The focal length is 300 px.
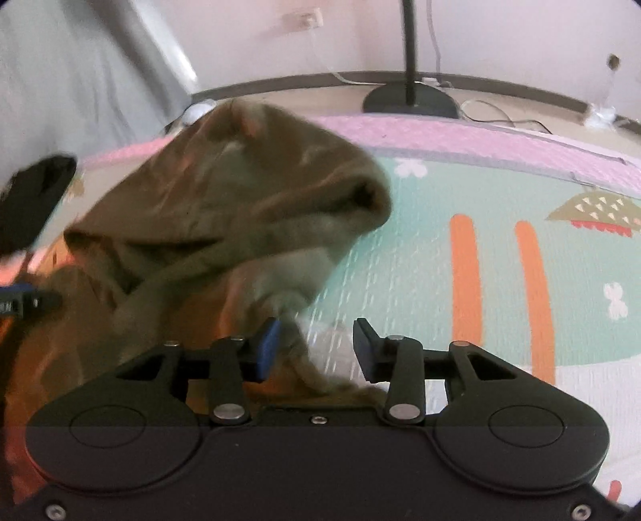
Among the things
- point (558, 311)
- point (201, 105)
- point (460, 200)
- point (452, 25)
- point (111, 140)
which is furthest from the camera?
point (201, 105)

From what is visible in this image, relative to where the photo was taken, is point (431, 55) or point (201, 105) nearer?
point (431, 55)

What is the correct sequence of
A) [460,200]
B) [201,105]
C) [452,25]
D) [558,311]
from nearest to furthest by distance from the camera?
[558,311]
[460,200]
[452,25]
[201,105]

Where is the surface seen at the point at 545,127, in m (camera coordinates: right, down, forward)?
(0.819, -0.483, 0.814)

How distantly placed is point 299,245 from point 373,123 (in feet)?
0.65

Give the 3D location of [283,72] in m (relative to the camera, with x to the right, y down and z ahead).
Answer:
(-0.172, -0.738, 1.026)

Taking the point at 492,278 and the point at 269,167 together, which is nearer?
the point at 492,278

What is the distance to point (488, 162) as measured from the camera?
25.0cm

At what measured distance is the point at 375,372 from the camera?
0.09m

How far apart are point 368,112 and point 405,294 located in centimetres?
88.1

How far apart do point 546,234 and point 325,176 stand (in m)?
0.19

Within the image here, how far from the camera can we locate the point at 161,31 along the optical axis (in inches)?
31.23

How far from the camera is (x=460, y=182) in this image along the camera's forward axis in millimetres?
240

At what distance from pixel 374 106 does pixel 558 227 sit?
862 mm

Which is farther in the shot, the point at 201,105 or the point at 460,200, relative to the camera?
the point at 201,105

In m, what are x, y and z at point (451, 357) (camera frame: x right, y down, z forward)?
(0.037, 0.029, 0.078)

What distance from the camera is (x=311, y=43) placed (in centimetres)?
89.4

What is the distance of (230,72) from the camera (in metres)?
1.04

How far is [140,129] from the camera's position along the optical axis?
951 mm

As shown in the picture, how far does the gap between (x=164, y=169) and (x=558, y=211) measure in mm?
386

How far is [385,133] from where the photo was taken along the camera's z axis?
0.951 feet

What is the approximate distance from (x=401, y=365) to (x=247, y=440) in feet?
0.14

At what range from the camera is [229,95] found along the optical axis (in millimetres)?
1128
